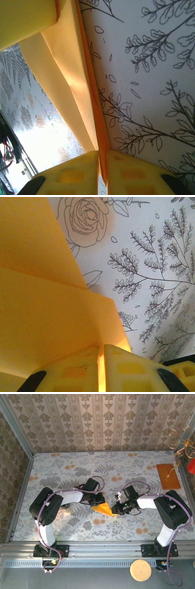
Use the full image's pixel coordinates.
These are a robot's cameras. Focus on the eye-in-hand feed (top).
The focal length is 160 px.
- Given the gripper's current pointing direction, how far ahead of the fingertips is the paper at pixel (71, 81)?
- about 0.021 m
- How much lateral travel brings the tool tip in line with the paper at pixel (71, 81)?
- left: 0.019 m
